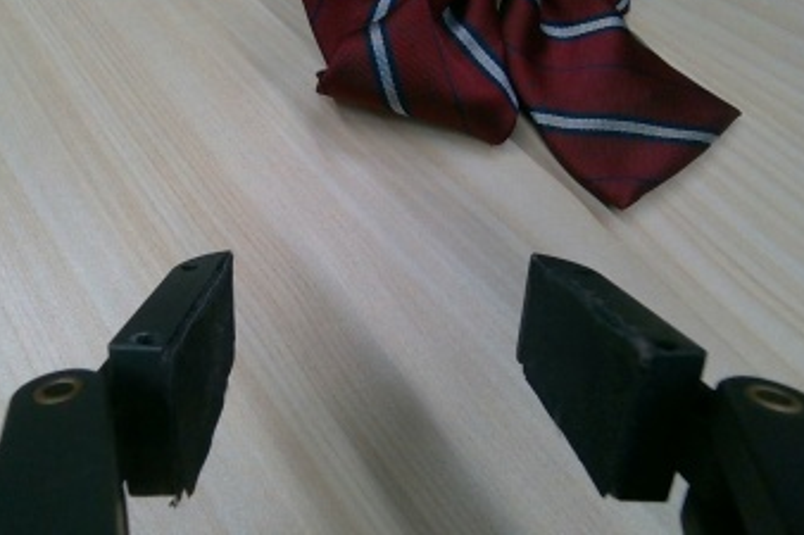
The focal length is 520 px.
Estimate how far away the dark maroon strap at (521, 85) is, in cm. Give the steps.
Real span ~ 12.7 cm
Edges: (319, 85), (695, 85)
Span in the image = 695 - 319 = 376 px
Distance from the camera = focal length * real span / span in the image = 520 * 12.7 / 376 = 17.6 cm
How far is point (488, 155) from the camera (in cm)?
17.5
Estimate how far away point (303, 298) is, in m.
0.158
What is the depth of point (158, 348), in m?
0.066
